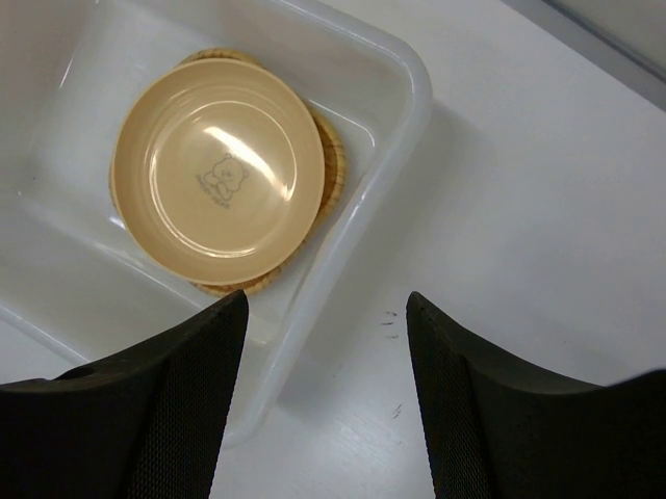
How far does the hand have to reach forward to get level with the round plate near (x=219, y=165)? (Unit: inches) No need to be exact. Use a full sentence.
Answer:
The axial distance from the jaws to the round plate near (x=219, y=165) is 8 in.
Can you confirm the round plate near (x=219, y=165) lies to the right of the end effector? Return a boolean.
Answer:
false
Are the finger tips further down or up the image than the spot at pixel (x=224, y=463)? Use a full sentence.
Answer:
The finger tips are further up in the image.
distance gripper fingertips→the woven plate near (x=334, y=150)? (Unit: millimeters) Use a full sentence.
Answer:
From the fingertips, the distance to the woven plate near (x=334, y=150) comes to 219 mm.
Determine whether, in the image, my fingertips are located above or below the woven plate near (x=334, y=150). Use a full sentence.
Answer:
In the image, the fingertips are below the woven plate near (x=334, y=150).
